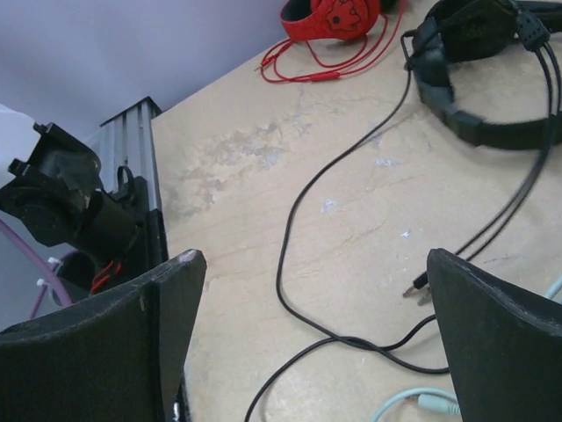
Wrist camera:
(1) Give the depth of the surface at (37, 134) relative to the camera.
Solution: Roughly 35.6 centimetres.
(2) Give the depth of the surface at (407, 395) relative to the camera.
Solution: Roughly 24.6 centimetres.
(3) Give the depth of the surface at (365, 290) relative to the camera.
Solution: Roughly 30.5 centimetres.
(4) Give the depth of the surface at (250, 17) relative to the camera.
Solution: Roughly 61.0 centimetres.
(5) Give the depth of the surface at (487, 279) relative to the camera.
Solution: Roughly 10.2 centimetres.
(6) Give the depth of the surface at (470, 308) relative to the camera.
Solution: Roughly 10.3 centimetres.
